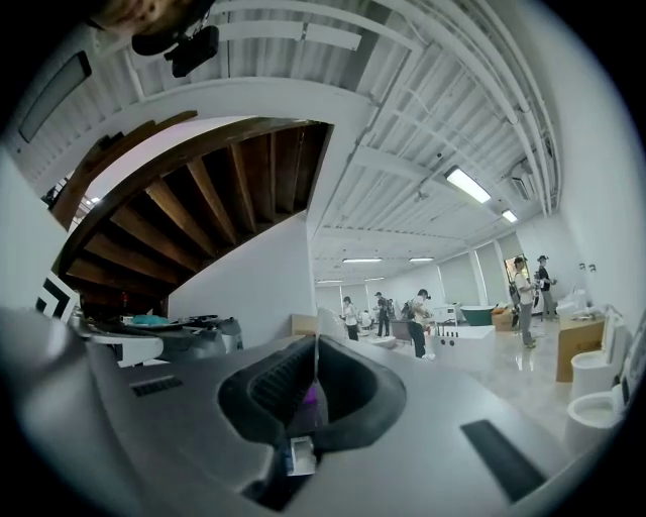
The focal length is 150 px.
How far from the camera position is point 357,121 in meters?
0.836

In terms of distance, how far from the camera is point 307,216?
201.5cm

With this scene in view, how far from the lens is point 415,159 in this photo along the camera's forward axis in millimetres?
1360

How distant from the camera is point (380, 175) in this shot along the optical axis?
5.354 ft

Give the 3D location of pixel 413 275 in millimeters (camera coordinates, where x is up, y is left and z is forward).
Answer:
(-492, -3492, 5166)

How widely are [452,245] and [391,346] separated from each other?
3692 millimetres

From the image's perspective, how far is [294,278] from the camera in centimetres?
184.0

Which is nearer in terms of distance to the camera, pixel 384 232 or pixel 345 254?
pixel 384 232

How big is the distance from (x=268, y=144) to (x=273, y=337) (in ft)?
5.933

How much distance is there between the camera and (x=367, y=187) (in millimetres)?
1836

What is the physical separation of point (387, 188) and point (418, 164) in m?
0.514

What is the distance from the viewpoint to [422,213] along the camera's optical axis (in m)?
2.452

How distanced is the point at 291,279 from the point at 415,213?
2.444 metres

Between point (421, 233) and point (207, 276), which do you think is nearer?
point (207, 276)

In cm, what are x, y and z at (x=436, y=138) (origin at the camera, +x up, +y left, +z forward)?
(126.4, -119.4, 107.2)

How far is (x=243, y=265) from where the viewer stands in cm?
166.7

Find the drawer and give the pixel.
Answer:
(299, 454)

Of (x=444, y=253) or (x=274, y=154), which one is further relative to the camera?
(x=444, y=253)
